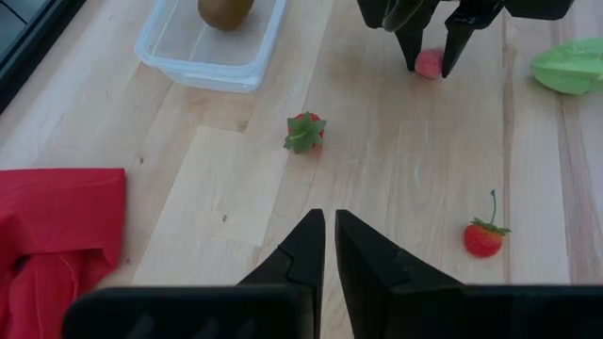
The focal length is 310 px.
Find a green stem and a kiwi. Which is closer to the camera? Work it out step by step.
Green stem: at (493, 193), depth ≈ 24.5 cm
Kiwi: at (224, 13), depth ≈ 31.2 cm
Comparison: 24.5 < 31.2
Answer: green stem
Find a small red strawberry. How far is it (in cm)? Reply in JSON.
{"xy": [484, 235], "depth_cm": 22.5}
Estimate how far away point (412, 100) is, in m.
0.295
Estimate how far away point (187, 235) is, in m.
0.252
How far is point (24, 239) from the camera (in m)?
0.210
